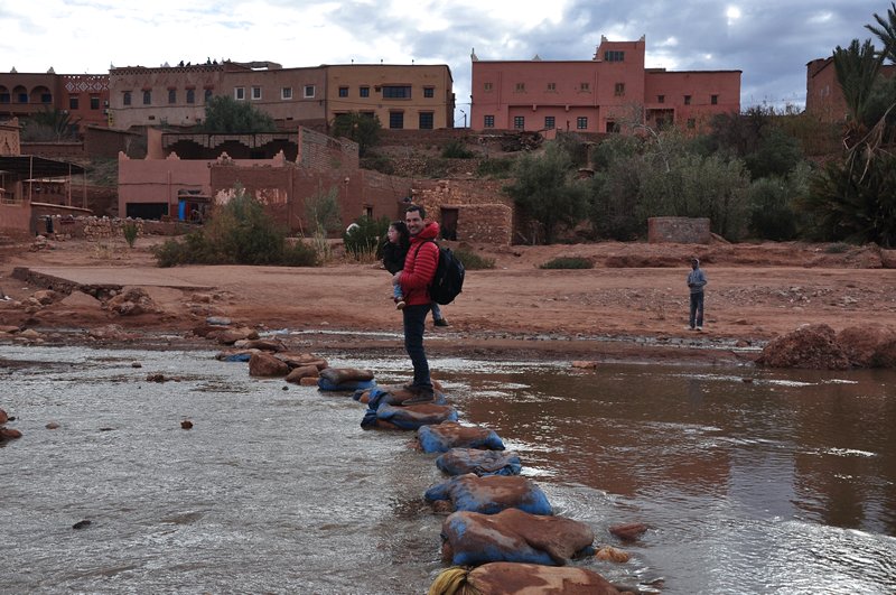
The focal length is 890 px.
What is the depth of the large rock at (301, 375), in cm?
999.2
